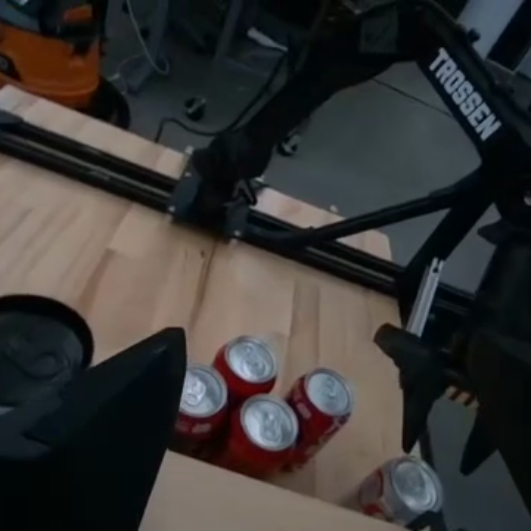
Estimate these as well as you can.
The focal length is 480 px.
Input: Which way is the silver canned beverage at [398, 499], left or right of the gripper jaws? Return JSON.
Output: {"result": "right"}
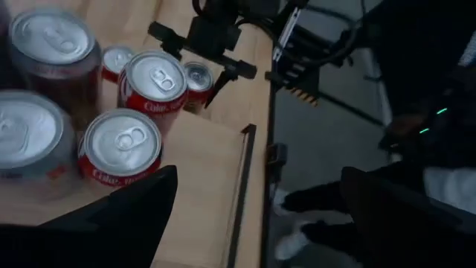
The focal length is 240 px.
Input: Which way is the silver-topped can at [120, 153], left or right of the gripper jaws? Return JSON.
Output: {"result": "left"}
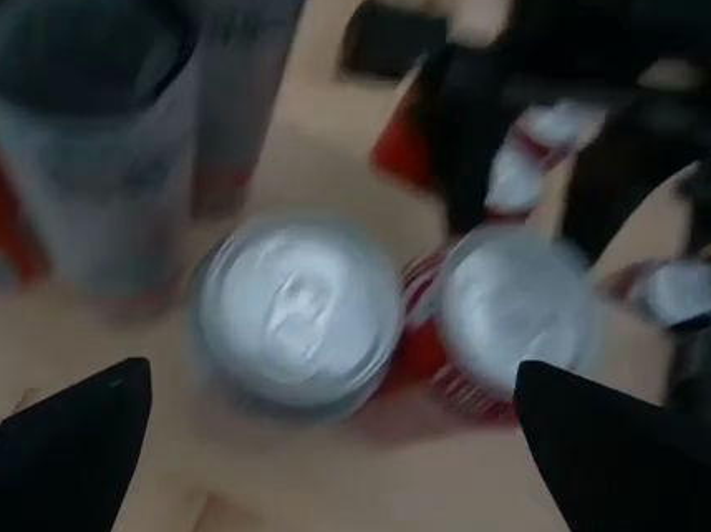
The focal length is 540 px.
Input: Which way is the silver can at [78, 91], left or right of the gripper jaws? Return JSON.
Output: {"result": "left"}
